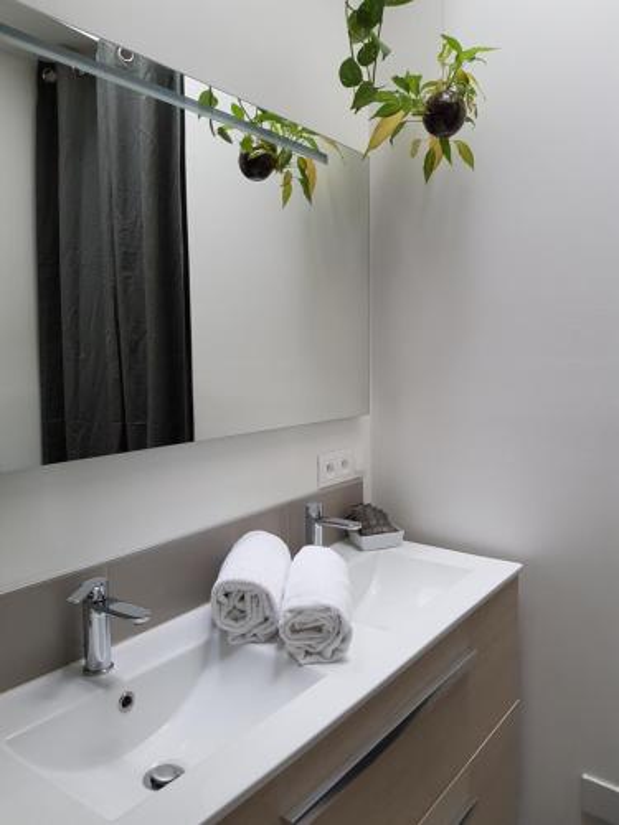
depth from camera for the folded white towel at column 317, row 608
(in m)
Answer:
About 1.35 m
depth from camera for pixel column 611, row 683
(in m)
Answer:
About 1.71 m
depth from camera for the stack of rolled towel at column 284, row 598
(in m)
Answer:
About 1.41 m
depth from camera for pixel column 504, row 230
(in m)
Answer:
About 1.78 m
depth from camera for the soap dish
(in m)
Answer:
About 1.88 m
